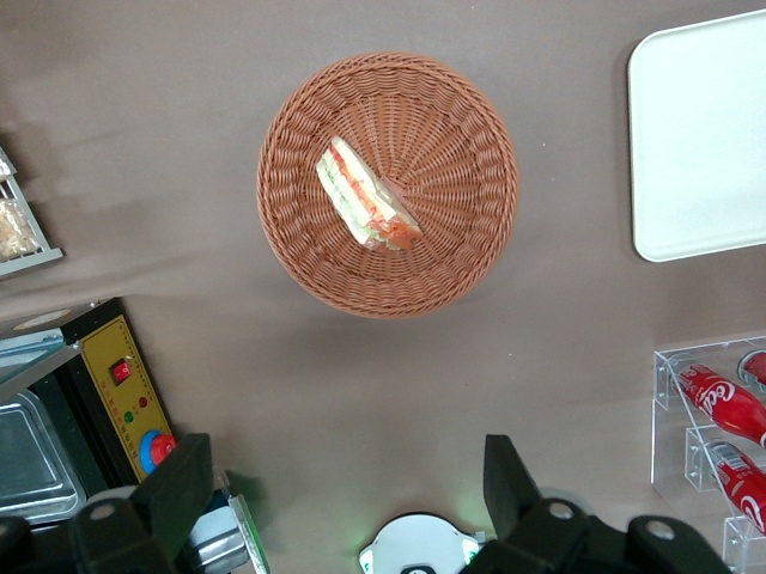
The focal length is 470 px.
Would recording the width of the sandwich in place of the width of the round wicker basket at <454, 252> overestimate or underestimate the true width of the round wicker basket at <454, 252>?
underestimate
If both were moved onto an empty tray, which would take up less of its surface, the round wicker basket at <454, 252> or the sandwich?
the sandwich
